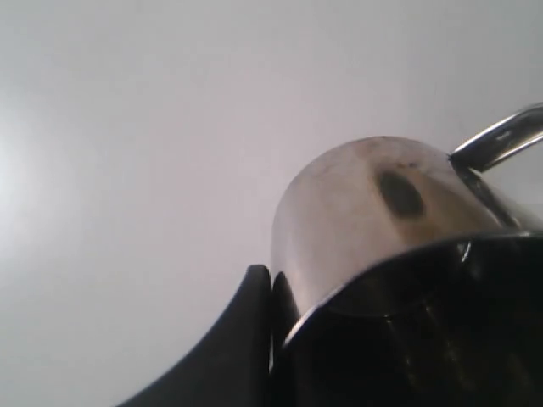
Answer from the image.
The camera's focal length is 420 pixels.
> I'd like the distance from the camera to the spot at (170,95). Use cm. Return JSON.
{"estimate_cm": 32.5}
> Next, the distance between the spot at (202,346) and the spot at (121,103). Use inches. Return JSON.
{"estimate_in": 11.7}
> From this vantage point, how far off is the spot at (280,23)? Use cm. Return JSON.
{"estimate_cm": 29.8}
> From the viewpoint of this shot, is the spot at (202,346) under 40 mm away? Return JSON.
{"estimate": false}
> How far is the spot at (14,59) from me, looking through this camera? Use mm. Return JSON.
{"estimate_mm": 371}
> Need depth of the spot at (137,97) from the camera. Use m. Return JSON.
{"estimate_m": 0.334}
